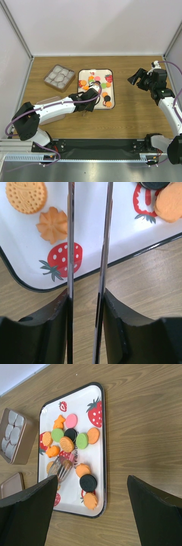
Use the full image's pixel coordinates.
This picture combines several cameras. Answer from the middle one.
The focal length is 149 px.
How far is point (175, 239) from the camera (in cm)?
17.9
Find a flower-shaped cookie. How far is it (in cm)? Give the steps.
Pixel: (53, 224)
Edge pixels: (38, 231), (67, 218)
Size in the image = sqrt((67 - 38)**2 + (231 - 218)**2) = 32 px
True size ~ 4.0 cm
Depth = focal length * true size / size in the image = 149 * 4.0 / 32 = 18.6 cm
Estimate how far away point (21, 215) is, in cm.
19.2
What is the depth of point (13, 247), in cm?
20.1
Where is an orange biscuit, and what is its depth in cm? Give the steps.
Pixel: (25, 195)
Edge pixels: (7, 198), (46, 198)
Size in the image = 46 - 7 = 39 px
True size ~ 4.7 cm
Depth = focal length * true size / size in the image = 149 * 4.7 / 39 = 18.0 cm
